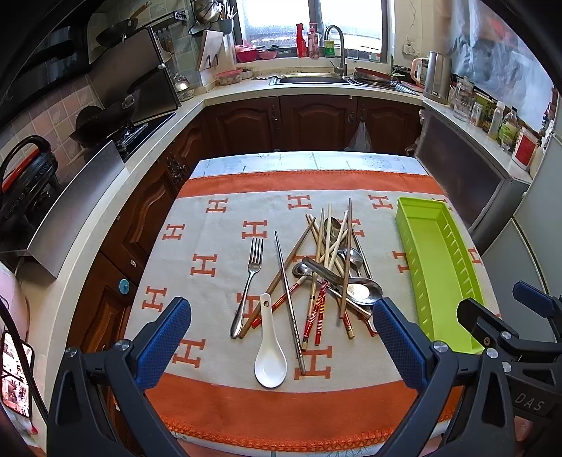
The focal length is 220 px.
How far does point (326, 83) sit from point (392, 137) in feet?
1.443

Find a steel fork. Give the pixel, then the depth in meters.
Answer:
[248, 287], 0.324 meters

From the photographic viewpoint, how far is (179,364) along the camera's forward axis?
0.247m

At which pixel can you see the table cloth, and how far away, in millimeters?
(225, 267), 350 millimeters

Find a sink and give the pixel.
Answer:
[313,79]

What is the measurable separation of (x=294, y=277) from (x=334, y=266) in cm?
6.7

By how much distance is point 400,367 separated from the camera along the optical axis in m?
0.071

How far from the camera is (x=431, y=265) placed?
12.27 inches

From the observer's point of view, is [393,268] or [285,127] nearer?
[393,268]

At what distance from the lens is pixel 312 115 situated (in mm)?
892

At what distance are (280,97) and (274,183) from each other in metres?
0.613

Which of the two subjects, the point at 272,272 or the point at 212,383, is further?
the point at 272,272

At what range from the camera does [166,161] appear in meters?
0.603

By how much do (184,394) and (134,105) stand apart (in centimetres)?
85.4

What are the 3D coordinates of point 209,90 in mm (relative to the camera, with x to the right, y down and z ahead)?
(-392, -823, 952)

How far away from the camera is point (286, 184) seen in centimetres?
47.7

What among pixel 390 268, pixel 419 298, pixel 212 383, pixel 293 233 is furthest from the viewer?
pixel 293 233

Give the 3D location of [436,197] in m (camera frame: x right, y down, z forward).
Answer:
(0.384, -0.101, 0.422)

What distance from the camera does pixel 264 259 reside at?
354mm

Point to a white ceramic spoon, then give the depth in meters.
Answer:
(269, 355), 0.255 meters

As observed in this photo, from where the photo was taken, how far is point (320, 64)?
3.457 feet

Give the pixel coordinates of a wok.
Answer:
(105,123)
